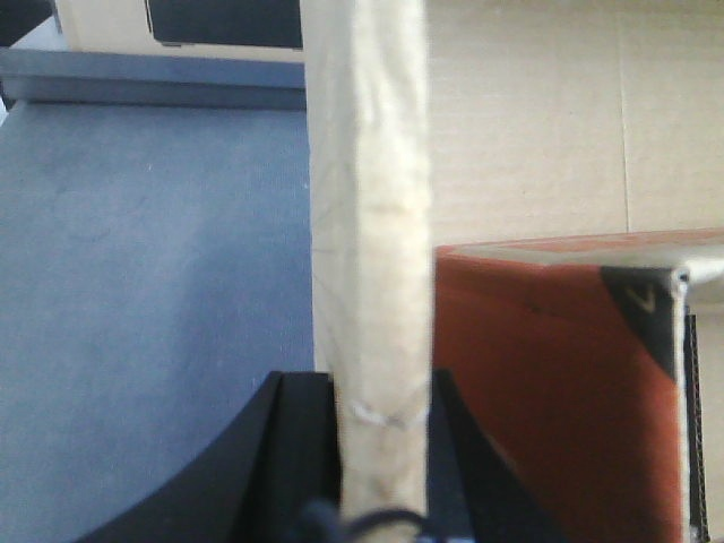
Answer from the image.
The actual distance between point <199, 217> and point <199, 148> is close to 4.6 in.
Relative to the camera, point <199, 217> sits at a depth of 26.3 in.
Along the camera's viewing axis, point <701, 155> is 11.6 in out.
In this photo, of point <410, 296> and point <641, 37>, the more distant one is point <641, 37>.
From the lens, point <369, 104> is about 3.1 in away.
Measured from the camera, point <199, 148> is 28.9 in away.
